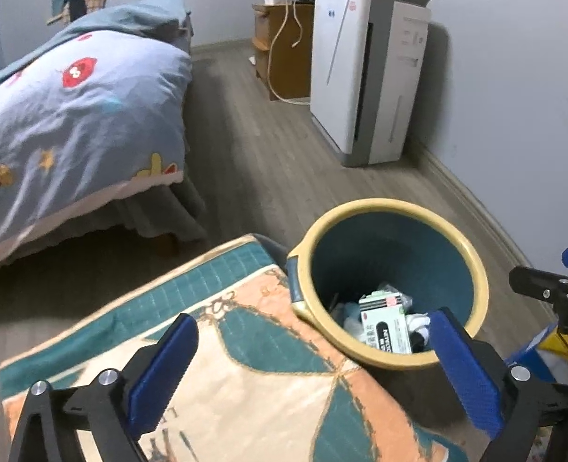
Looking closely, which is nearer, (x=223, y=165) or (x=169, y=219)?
(x=169, y=219)

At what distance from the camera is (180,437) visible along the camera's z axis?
0.240 meters

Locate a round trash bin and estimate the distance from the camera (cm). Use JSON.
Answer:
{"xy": [390, 205], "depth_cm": 42.4}

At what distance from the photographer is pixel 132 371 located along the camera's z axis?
0.074 m

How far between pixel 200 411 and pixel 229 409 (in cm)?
3.4

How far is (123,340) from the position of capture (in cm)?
31.6

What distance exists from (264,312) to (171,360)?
0.849 feet

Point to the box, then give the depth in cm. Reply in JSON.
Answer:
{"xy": [385, 328], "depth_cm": 42.6}

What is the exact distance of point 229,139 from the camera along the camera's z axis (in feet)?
3.605

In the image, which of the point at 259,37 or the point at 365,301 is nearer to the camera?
the point at 365,301

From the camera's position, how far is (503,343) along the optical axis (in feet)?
1.611

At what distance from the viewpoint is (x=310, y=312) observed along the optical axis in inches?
12.15

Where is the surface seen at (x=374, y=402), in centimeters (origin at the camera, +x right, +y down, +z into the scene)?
(9.2, 18.2, 25.8)

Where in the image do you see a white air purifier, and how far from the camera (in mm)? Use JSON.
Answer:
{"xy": [362, 78], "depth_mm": 721}

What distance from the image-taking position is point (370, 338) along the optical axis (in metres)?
0.427

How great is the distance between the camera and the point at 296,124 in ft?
3.814

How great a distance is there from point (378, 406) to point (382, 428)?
0.085ft

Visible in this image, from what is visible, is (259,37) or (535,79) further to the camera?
(259,37)

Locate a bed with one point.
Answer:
[57, 111]

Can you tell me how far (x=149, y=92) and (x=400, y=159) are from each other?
0.875 metres

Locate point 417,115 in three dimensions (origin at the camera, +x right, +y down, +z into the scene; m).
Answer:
(0.462, -0.411, 0.885)
